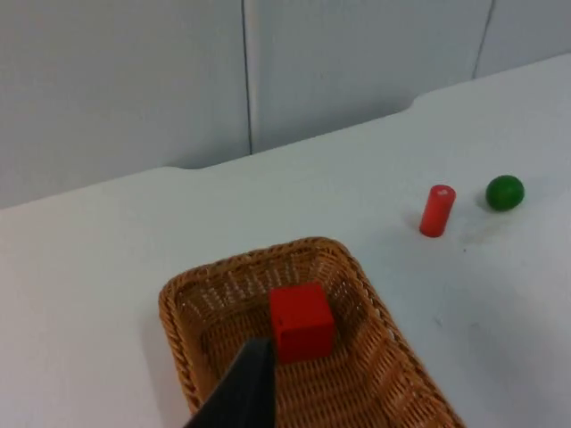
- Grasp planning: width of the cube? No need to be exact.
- 5 centimetres
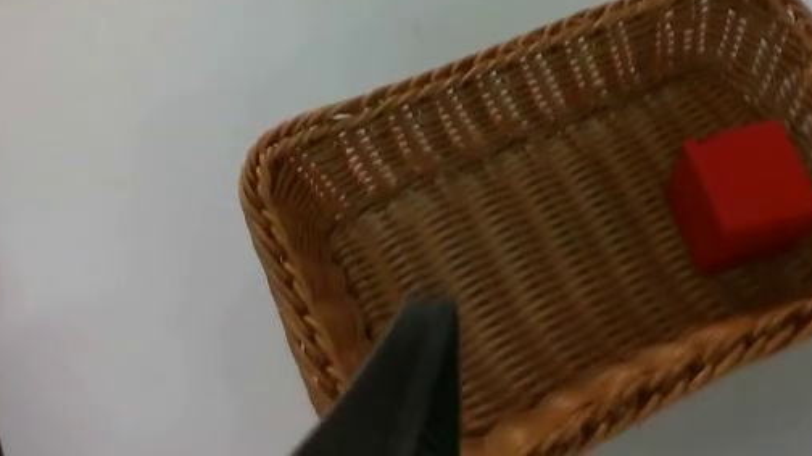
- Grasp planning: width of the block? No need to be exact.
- 7 centimetres
